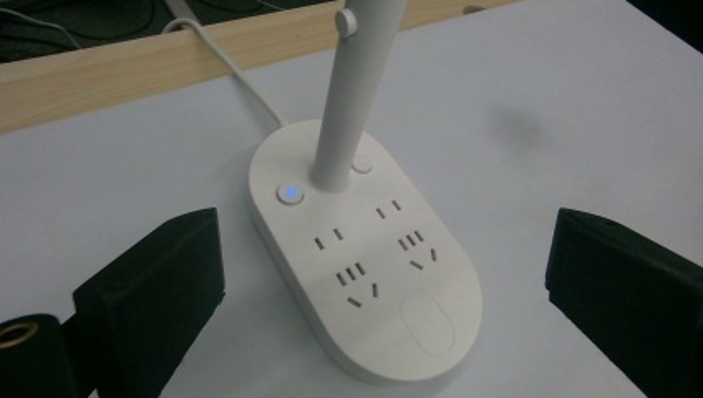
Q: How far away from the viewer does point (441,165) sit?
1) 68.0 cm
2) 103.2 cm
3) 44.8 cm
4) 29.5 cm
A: 4)
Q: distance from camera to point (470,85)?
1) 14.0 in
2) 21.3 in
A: 1)
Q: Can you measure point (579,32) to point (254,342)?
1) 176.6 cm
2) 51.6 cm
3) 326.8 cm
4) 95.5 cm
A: 2)
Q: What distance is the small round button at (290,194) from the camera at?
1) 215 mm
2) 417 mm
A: 1)
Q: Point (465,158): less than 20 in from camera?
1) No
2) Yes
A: 2)
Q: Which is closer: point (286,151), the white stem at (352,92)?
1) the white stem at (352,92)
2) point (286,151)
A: 1)
